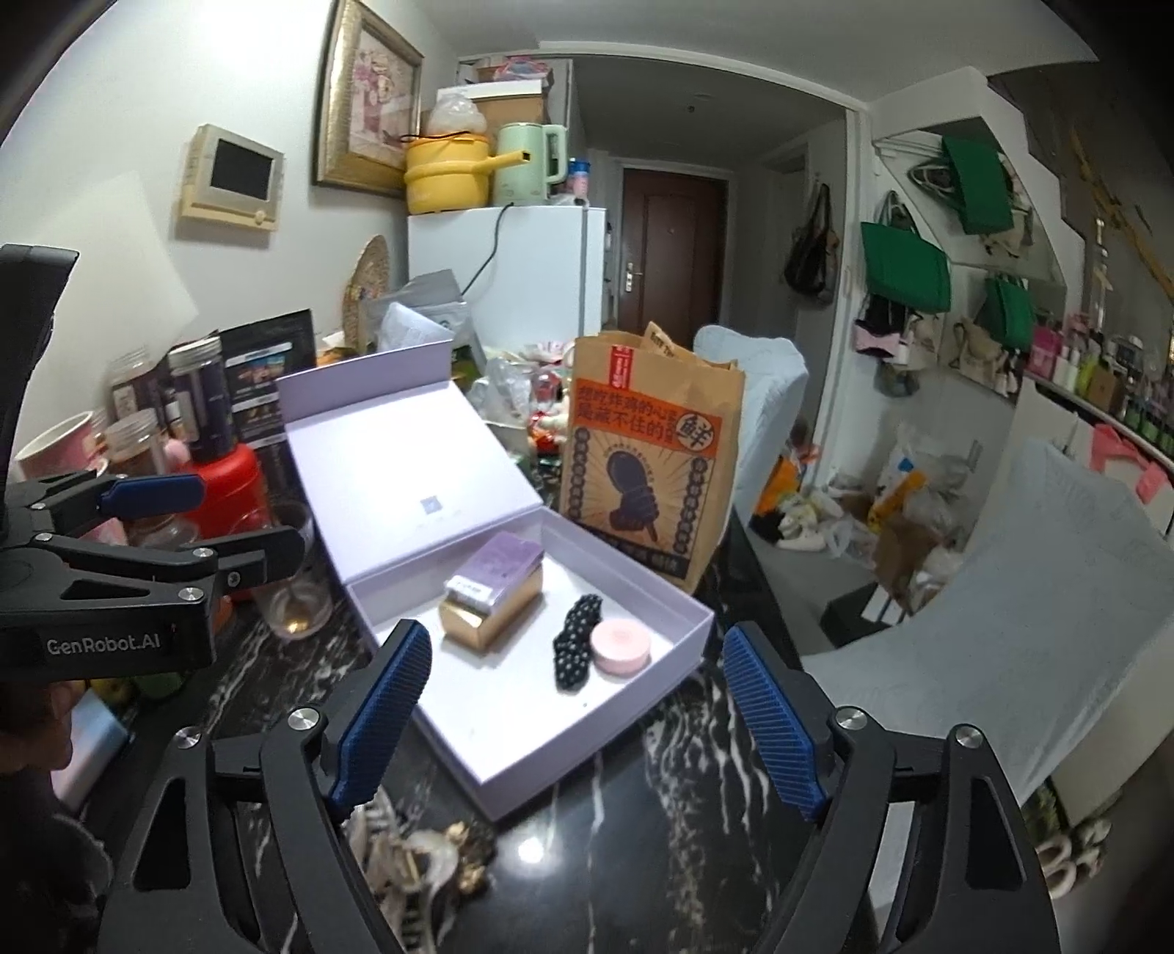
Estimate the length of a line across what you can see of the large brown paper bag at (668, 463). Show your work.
Actual size ≈ 16.1 cm
Edges: (563, 452), (734, 470)
Size in pixels = √((734 - 563)² + (470 - 452)²) = 172 px
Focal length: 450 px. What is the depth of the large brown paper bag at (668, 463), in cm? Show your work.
Depth = focal length × actual size / size in pixels = 450 × 16.1 / 172 = 42.1 cm
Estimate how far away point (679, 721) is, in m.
0.32
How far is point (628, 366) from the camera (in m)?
0.37
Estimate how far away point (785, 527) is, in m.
1.83
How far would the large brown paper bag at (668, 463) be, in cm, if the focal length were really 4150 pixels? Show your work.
Depth = focal length × actual size / size in pixels = 4150 × 16.1 / 172 = 388.5 cm
